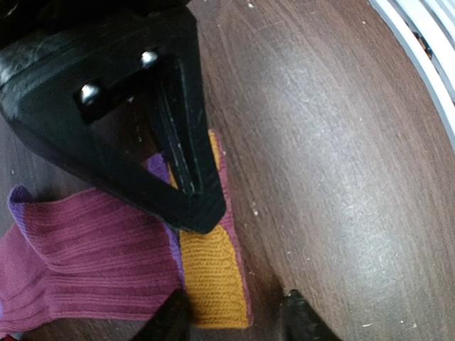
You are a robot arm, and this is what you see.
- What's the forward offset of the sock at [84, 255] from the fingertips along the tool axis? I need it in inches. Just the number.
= 0.7
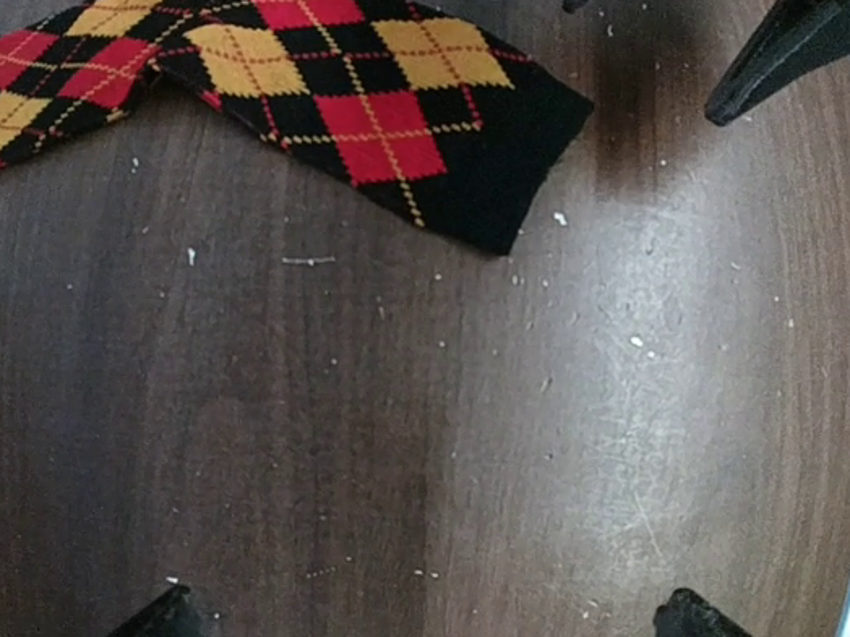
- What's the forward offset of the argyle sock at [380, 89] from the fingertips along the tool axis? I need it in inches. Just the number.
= 5.4
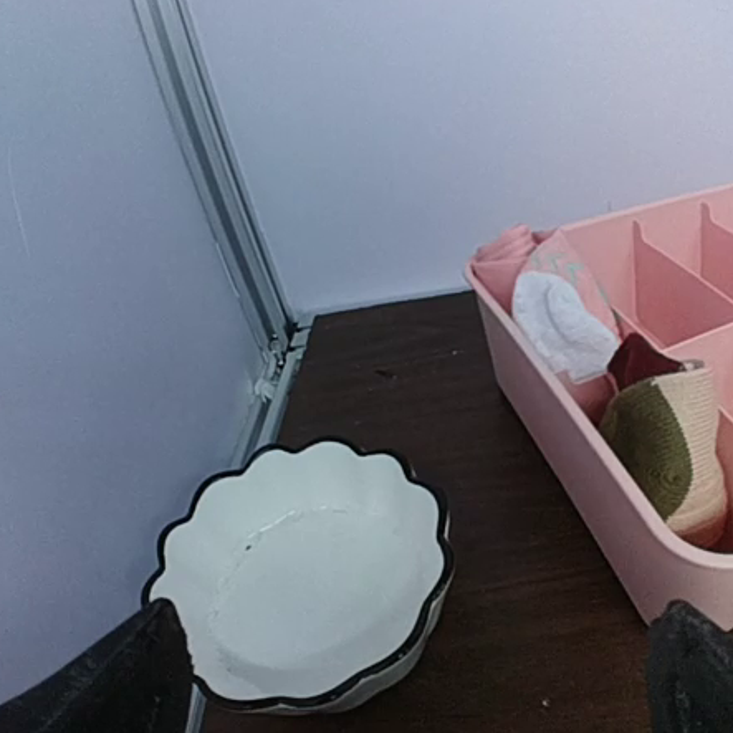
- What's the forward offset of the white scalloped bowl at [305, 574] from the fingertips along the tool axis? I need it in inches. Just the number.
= 4.8
